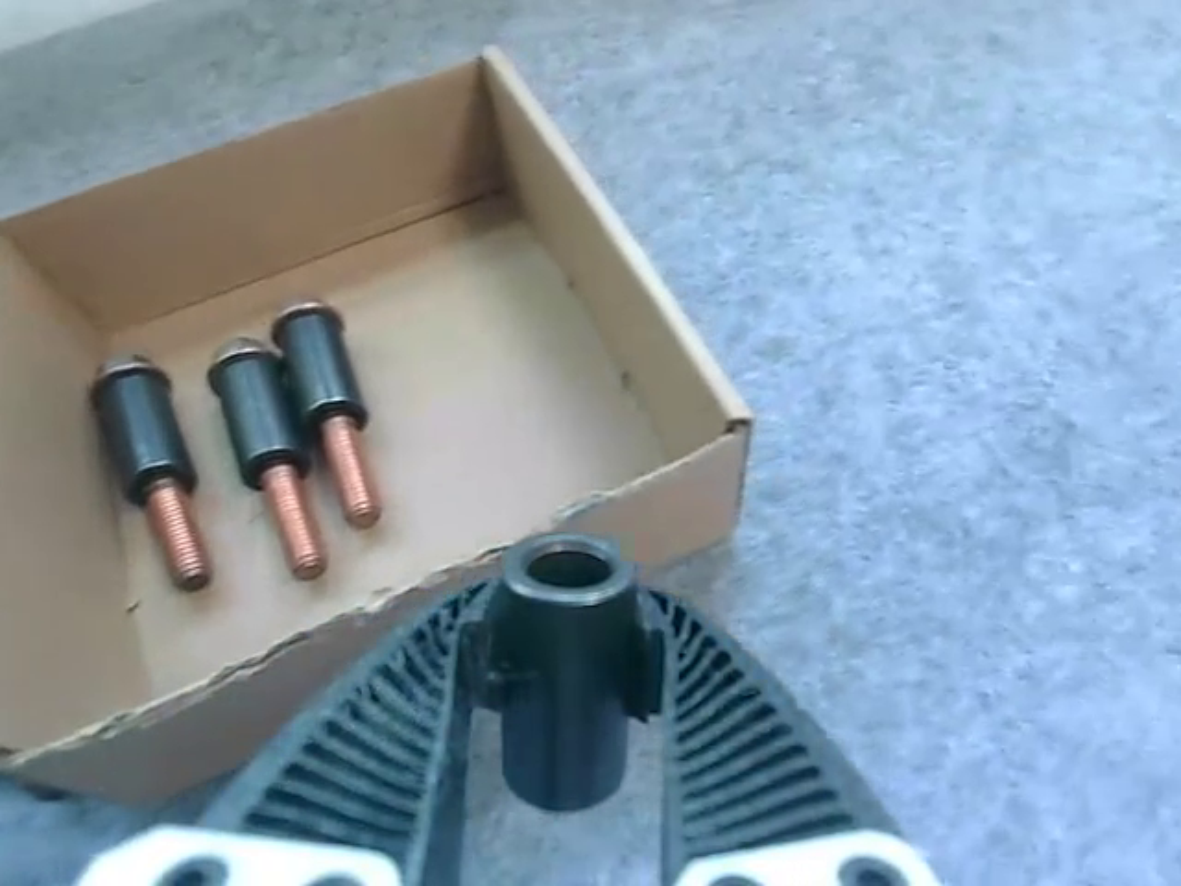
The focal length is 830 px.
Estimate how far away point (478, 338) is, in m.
0.251
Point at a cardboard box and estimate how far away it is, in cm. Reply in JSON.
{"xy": [619, 331], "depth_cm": 22.5}
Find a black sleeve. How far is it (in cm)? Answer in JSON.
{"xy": [561, 720], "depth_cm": 11.9}
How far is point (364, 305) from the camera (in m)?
0.262
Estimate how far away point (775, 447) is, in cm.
22.4
